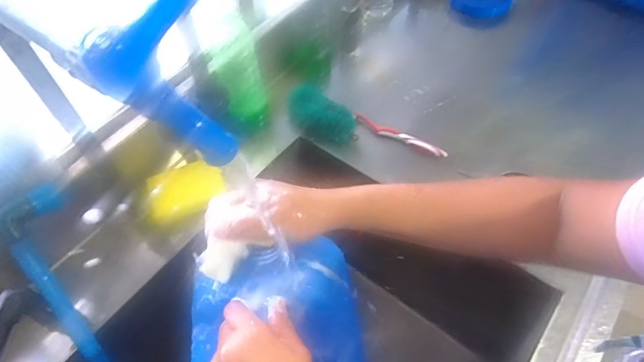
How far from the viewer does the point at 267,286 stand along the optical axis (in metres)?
0.372

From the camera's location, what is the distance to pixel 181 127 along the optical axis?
0.217 metres

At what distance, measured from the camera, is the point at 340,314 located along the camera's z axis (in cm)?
41.1

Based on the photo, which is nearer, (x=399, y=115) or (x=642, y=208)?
(x=642, y=208)

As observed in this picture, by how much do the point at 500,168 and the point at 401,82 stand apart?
22.5 cm

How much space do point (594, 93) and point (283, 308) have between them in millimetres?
649

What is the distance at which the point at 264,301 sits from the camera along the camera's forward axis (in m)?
0.362

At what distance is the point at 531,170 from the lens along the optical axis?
0.620 meters

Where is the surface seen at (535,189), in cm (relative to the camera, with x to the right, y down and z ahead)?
(19.3, 0.8, 38.1)

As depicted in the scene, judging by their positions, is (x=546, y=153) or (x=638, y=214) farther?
(x=546, y=153)

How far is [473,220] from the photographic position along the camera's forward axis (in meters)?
0.384

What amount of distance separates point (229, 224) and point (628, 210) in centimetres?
30.3

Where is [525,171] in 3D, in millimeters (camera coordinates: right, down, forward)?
(298, -14, 616)

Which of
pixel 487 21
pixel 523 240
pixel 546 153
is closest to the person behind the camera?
pixel 523 240

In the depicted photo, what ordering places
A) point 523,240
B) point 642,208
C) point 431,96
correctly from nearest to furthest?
1. point 642,208
2. point 523,240
3. point 431,96

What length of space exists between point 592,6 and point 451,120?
44.5 cm

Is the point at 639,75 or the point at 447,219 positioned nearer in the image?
the point at 447,219

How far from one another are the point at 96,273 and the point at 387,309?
21.03 inches

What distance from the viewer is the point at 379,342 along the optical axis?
2.691ft

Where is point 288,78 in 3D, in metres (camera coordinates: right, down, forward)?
(-0.059, -0.177, 0.725)

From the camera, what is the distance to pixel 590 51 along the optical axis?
0.760m

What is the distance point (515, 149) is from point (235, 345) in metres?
0.514

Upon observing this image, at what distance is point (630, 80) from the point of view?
71.4 cm
